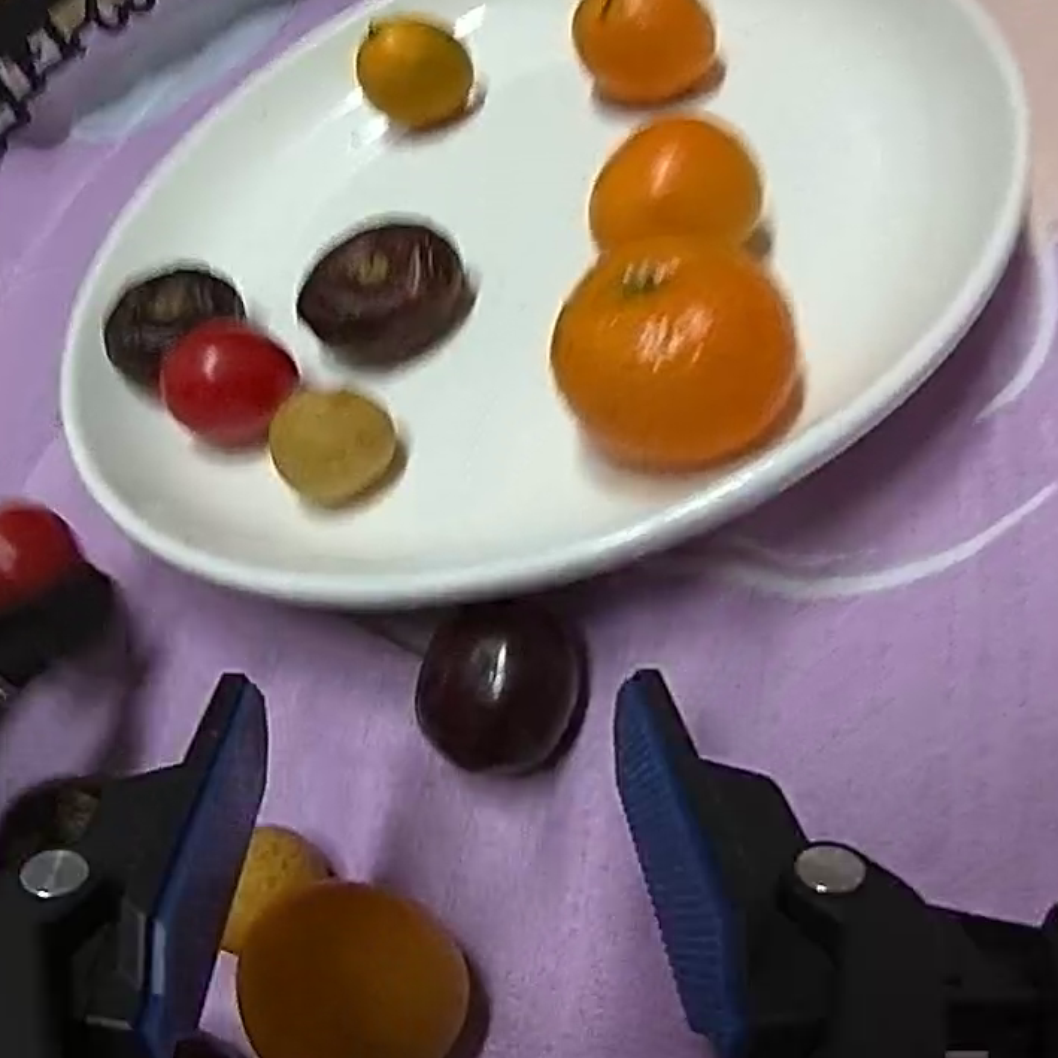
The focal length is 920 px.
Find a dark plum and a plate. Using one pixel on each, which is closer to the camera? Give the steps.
Dark plum: at (500, 688), depth ~ 14.3 cm
Plate: at (908, 85), depth ~ 19.4 cm
Depths: 14.3 < 19.4
Closer to the camera: dark plum
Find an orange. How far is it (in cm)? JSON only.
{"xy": [349, 987], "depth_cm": 11.5}
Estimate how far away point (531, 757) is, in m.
0.14
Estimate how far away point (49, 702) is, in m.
0.21
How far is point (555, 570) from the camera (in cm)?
13.6
